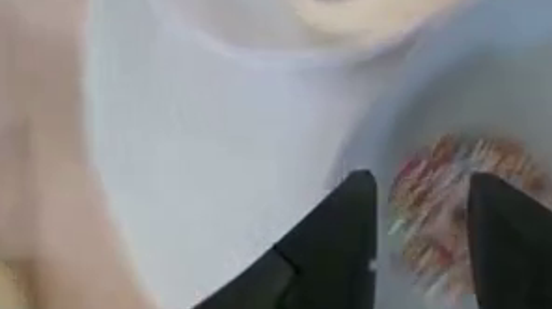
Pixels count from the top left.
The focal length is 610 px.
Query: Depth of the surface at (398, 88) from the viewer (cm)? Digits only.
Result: 17.7
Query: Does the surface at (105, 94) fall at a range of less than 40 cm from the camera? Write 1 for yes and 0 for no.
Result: 1
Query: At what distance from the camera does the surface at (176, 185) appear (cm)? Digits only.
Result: 24.4
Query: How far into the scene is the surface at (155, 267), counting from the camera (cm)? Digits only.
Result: 24.4
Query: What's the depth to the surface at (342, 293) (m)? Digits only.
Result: 0.065
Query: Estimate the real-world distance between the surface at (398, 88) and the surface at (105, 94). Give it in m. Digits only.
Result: 0.151
